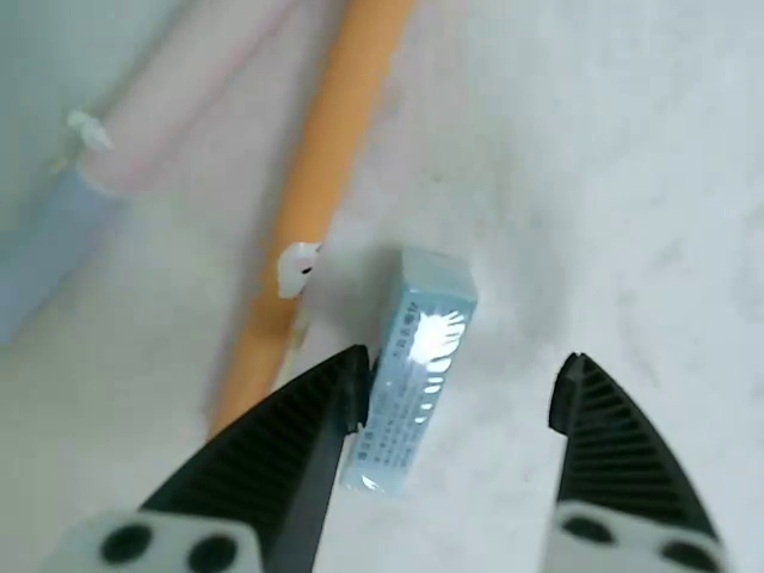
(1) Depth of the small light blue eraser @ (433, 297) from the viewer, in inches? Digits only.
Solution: 4.6
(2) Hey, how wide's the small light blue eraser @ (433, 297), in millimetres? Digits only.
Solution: 17
